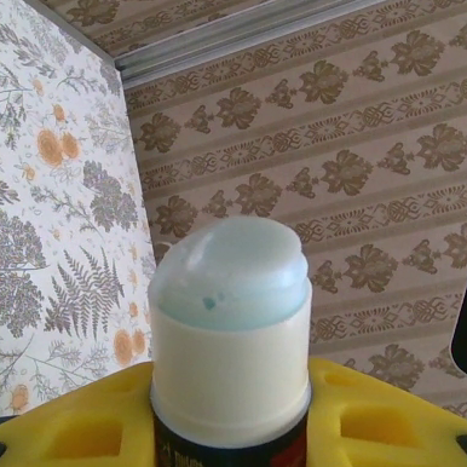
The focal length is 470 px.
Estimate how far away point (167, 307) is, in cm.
6.2
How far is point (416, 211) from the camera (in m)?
0.653
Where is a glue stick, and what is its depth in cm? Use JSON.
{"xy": [231, 286], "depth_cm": 5.9}
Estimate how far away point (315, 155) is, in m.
0.699
